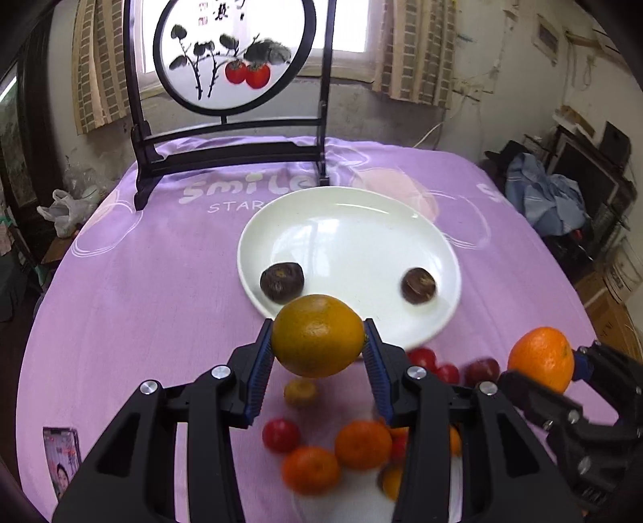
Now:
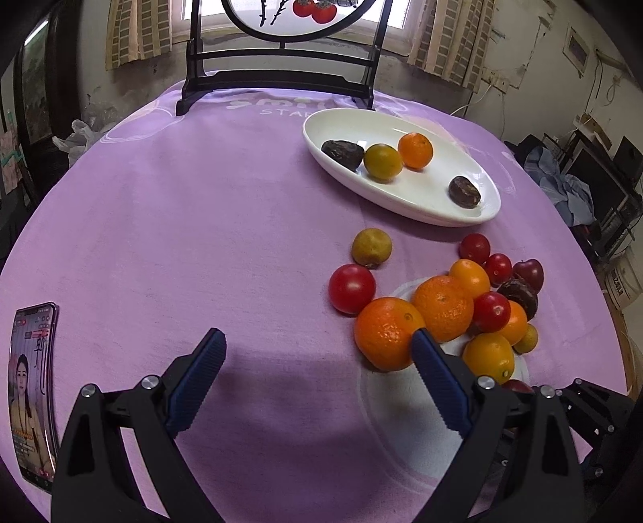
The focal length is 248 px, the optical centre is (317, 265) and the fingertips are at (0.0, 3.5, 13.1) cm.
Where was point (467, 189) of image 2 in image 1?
[419, 285]
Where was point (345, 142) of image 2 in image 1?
[283, 266]
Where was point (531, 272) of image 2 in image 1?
[485, 373]
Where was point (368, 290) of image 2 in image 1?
[293, 439]
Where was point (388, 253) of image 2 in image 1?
[316, 396]
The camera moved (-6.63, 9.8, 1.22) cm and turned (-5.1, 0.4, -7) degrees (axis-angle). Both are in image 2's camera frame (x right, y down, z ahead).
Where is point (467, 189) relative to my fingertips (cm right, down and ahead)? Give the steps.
Match in image 1: (419, 285)
Lens distortion: too large to triangulate
Depth ≈ 23.5 cm
Right of the camera ≈ 17.0 cm
Down from the camera ≈ -8.6 cm
From the fingertips = (right, down, depth) - fingertips = (17.0, -8.6, 23.5) - (0.0, 3.5, 13.1) = (17.0, -12.1, 10.4) cm
Between the fingers? no
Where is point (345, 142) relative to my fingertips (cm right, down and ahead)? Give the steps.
Match in image 1: (283, 266)
Lens distortion: too large to triangulate
Depth ≈ 23.7 cm
Right of the camera ≈ 2.9 cm
Down from the camera ≈ -12.9 cm
From the fingertips = (right, down, depth) - fingertips = (2.9, -12.9, 23.7) - (0.0, 3.5, 13.1) = (2.9, -16.4, 10.6) cm
Between the fingers? no
